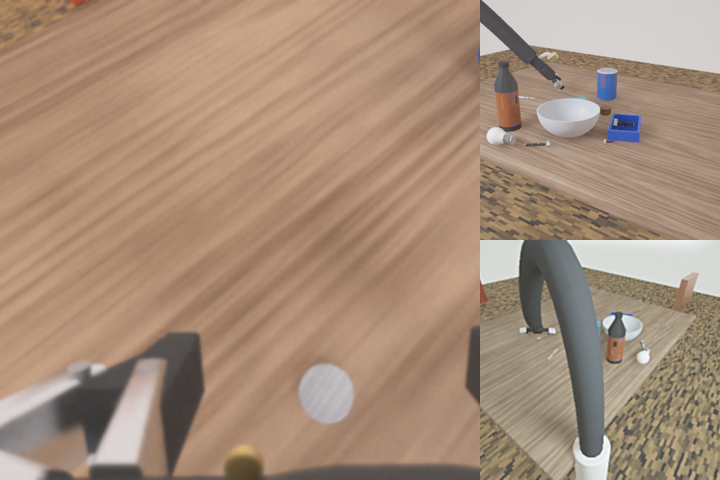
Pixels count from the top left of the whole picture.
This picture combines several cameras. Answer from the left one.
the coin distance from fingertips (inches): 1.0
